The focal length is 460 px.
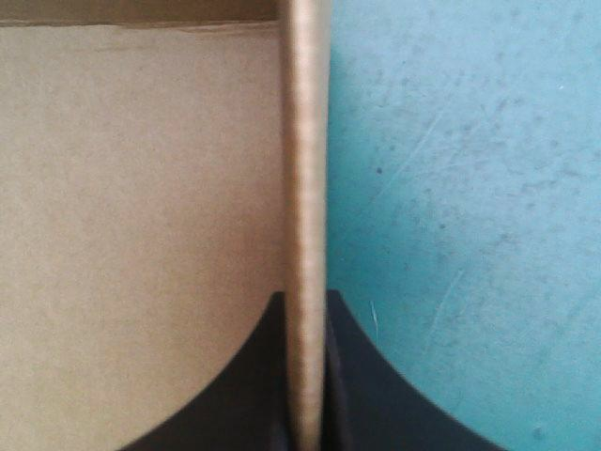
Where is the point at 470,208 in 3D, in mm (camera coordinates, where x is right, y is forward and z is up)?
(63, 172, -2)

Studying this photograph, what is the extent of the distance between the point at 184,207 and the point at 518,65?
0.432 ft

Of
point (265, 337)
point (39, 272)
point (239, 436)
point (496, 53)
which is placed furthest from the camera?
point (39, 272)

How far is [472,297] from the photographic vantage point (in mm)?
175

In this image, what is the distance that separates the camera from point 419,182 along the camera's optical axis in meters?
0.17

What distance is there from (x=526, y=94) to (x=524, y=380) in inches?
4.14

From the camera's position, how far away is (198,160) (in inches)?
6.91

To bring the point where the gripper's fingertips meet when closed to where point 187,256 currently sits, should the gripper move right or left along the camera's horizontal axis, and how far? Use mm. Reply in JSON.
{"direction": "left", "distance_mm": 45}

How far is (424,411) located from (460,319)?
11.5 centimetres

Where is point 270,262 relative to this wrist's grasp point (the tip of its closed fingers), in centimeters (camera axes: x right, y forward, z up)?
(-1.2, 5.5, 1.0)

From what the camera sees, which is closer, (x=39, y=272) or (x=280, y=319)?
(x=280, y=319)

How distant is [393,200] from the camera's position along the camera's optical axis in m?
0.18

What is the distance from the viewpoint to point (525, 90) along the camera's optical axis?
0.542 feet

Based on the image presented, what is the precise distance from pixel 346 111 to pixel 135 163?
8.3 centimetres

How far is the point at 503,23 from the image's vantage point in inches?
6.45

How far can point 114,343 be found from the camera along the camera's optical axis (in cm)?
18.8

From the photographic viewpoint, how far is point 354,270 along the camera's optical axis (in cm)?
18.0

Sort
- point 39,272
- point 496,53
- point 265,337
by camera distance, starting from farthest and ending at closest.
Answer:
point 39,272 → point 496,53 → point 265,337

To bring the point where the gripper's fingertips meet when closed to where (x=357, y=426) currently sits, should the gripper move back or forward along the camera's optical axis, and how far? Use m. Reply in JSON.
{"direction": "back", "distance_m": 0.057}

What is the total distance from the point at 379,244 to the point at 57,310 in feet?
0.43

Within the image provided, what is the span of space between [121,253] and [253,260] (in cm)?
5.2

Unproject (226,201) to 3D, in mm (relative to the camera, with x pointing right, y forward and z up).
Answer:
(-28, 176, 1)

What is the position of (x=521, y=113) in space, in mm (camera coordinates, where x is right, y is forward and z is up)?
(79, 166, 32)

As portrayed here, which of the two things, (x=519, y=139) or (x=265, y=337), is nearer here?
(x=265, y=337)

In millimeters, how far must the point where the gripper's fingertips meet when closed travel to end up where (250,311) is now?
62

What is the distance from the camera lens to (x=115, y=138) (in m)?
0.18
